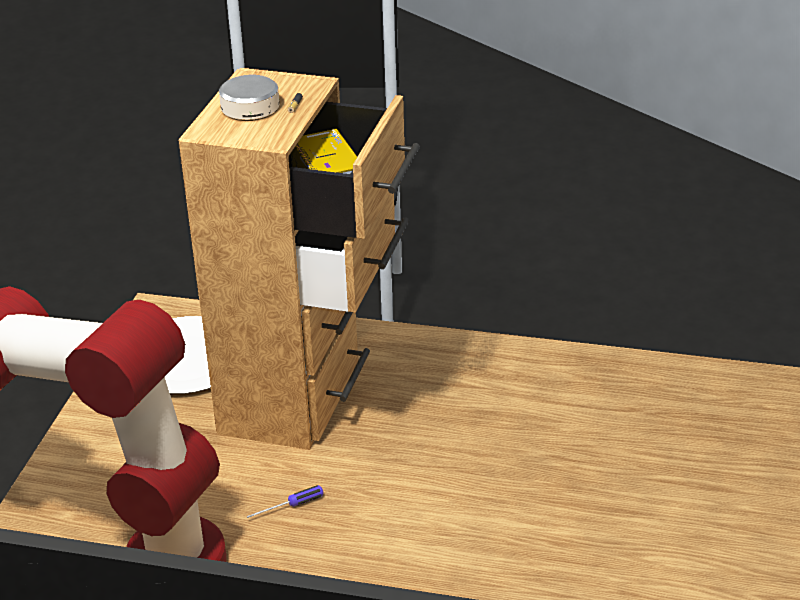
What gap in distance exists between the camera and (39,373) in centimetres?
195.1

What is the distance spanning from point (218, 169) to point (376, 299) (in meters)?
1.853

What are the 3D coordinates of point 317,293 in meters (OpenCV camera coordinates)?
(-0.121, -0.010, 2.135)

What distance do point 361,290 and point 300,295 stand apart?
0.090 metres

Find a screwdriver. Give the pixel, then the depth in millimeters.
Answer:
(298, 498), 2185 millimeters

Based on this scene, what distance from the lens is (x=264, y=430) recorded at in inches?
90.68

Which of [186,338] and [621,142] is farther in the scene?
[621,142]

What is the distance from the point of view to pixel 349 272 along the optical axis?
2.094 meters

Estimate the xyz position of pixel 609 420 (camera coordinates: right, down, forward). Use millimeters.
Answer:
(337, 194, 2340)

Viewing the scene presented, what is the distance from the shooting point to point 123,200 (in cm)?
432.8

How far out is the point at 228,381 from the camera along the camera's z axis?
7.430 feet

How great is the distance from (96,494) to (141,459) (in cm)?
32.5

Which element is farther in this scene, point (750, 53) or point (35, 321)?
point (750, 53)

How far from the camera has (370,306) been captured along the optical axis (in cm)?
384.8

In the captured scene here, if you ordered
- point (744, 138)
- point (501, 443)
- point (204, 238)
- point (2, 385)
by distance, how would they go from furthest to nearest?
1. point (744, 138)
2. point (501, 443)
3. point (204, 238)
4. point (2, 385)

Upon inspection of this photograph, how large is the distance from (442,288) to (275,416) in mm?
1671

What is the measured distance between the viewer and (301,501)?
2188 millimetres

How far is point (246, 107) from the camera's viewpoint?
6.751 feet
